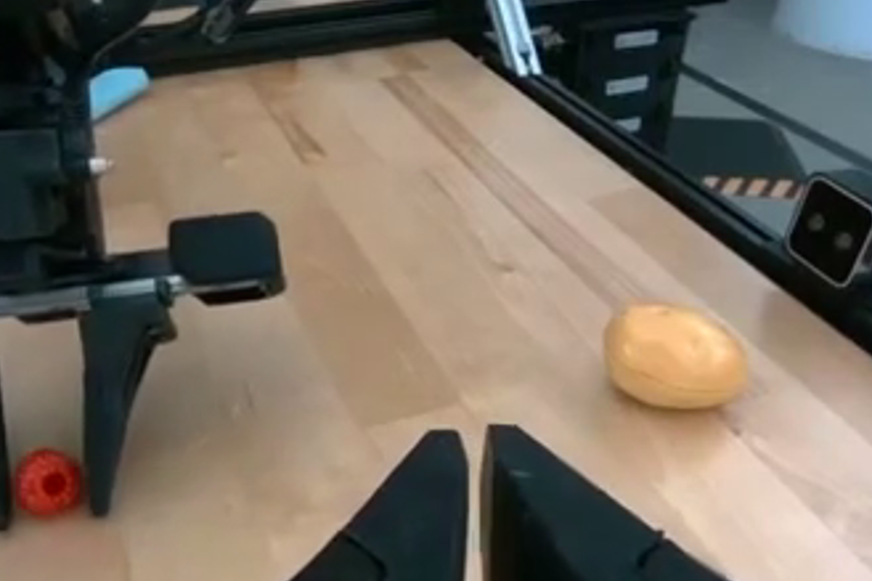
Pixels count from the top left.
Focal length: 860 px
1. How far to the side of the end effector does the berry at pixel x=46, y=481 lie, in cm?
left by 13.7 centimetres
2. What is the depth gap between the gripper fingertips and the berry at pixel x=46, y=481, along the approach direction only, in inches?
6.9 inches
